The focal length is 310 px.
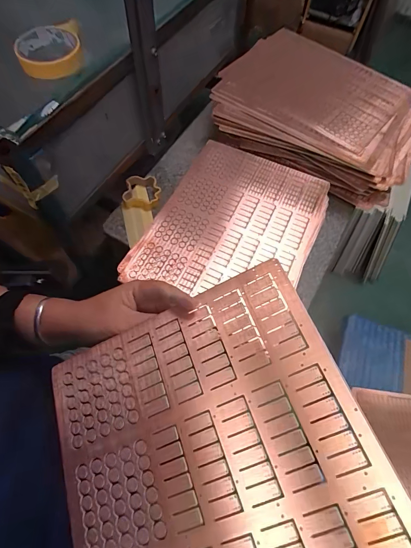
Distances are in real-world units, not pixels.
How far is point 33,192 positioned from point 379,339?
91.7 centimetres

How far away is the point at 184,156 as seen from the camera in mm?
679

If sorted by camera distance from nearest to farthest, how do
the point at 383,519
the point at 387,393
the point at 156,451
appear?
the point at 383,519 → the point at 156,451 → the point at 387,393

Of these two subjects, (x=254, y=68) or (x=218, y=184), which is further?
(x=254, y=68)

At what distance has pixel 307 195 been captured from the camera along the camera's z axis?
54.4 centimetres

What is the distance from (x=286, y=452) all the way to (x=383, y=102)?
673 mm

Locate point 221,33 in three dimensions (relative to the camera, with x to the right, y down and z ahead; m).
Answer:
(0.033, -0.517, 0.659)

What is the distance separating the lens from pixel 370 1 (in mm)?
1493

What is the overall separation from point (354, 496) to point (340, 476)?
0.48 inches

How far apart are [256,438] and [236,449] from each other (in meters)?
0.017

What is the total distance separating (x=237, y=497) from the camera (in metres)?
0.219

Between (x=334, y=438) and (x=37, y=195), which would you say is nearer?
(x=334, y=438)

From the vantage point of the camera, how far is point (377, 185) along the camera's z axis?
1.924 ft

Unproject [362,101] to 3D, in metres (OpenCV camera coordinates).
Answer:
(0.310, -0.341, 0.610)

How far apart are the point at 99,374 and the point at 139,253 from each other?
0.237 meters

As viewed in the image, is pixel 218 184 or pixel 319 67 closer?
pixel 218 184

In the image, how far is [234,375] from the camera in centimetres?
24.7

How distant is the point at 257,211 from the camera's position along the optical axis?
1.727 feet

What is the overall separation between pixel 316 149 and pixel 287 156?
0.067 meters

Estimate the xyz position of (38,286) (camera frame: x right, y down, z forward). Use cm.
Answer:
(-18.9, 1.4, 34.8)

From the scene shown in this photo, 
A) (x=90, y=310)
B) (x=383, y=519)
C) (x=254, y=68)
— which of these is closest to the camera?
(x=383, y=519)

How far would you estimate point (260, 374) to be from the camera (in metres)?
0.241

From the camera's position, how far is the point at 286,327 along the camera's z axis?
0.246 m
